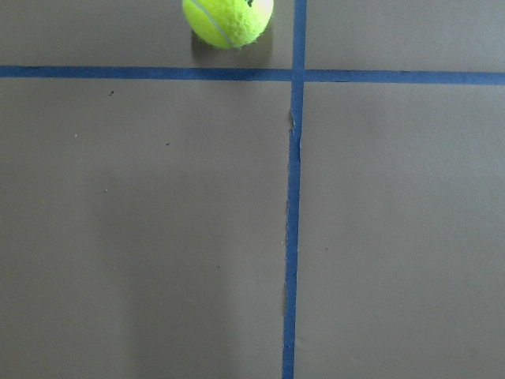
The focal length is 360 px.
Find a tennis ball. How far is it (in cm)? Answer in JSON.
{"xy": [229, 24], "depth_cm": 25.6}
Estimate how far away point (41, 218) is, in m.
0.324
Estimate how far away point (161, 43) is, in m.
0.311
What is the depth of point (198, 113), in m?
0.314
